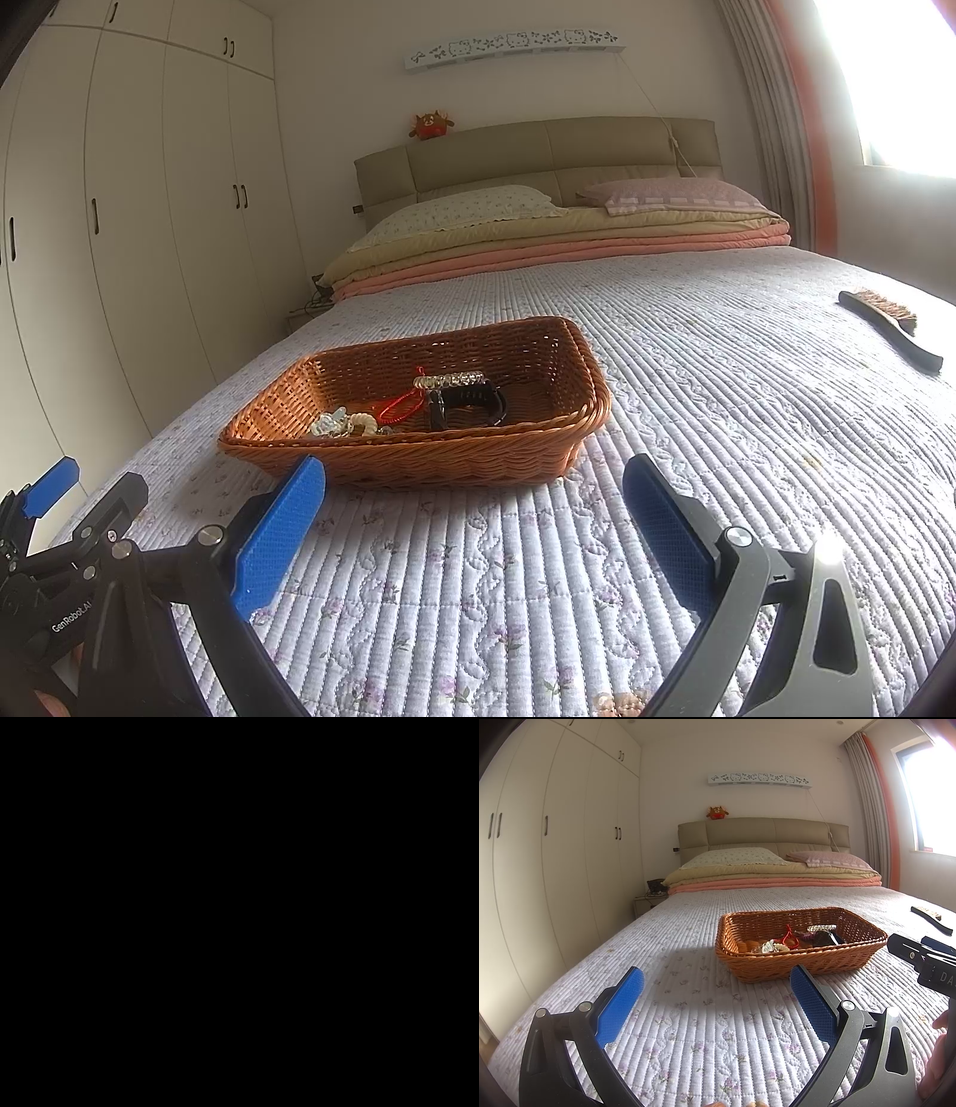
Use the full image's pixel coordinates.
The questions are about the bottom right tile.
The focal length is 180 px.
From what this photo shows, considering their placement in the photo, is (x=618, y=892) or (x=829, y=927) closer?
(x=829, y=927)

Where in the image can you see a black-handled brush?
(932, 919)

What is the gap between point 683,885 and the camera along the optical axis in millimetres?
1194

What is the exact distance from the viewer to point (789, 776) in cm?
149.3

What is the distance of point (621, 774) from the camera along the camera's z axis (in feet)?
4.134

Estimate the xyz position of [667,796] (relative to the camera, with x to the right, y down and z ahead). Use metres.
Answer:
(-0.572, -1.366, 1.707)

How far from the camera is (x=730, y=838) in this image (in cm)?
166.2

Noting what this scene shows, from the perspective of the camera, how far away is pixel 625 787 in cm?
140.0

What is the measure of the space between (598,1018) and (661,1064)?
0.126 meters

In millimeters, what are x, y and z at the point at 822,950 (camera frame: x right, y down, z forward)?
(137, 43, 209)

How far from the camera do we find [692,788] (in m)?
1.669

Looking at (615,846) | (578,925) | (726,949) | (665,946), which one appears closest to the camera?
(726,949)

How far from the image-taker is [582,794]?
845 mm

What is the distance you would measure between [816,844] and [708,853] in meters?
1.163

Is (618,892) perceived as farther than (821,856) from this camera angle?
Yes

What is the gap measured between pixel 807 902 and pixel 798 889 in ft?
1.175

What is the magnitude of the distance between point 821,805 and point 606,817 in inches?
88.74

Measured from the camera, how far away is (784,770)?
1516mm

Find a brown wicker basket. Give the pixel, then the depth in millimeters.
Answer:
(831, 958), 212 millimeters

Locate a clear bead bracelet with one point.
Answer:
(822,927)

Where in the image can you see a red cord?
[789,938]
